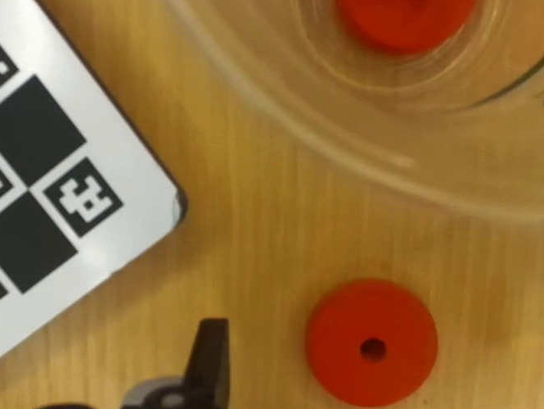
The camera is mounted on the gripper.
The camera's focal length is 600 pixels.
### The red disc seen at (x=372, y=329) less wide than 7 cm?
yes

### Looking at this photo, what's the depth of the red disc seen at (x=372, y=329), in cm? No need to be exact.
about 17 cm

